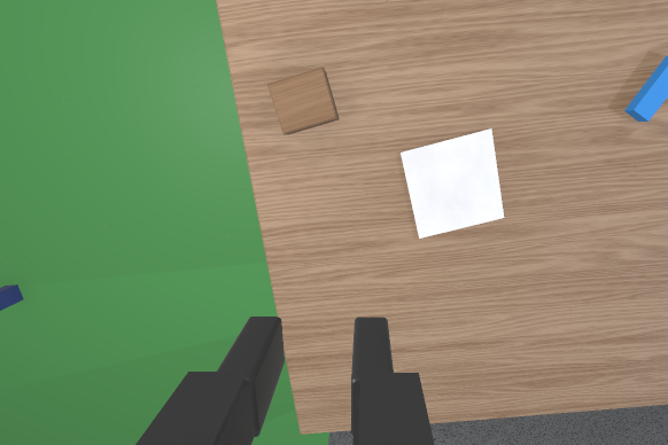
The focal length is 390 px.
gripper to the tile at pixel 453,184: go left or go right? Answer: right
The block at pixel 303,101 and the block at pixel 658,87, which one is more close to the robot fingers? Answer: the block at pixel 303,101
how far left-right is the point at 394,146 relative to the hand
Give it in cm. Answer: right 4.3 cm
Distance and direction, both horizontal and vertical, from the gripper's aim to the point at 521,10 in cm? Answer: right 15.5 cm / up 15.9 cm
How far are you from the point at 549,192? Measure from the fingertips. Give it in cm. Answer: 36.6 cm
